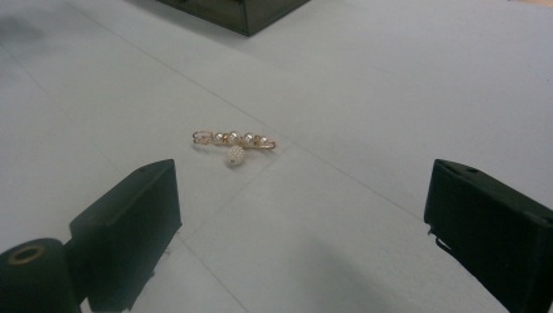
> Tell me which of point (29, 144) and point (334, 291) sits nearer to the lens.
Point (334, 291), by the look of it.
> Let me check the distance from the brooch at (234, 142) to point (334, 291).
Looks like 10.7 cm.
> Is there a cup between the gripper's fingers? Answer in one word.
No
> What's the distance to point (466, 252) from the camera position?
It's about 7.7 cm away.
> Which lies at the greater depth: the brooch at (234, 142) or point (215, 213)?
Looks like the brooch at (234, 142).
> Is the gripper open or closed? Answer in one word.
Open
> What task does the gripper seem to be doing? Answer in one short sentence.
It seems to be reaching to pick up a pin decorated with pearl-like beads.
